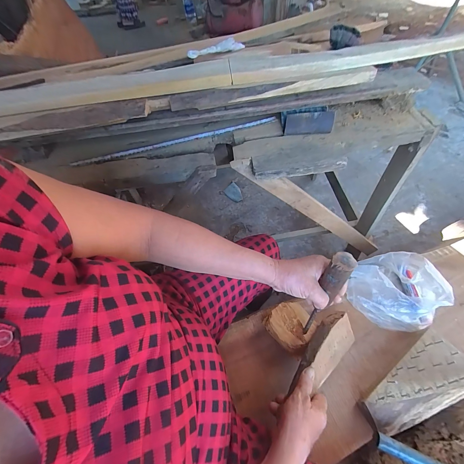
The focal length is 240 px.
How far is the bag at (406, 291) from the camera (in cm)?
55.8
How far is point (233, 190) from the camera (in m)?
1.274
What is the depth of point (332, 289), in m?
0.387
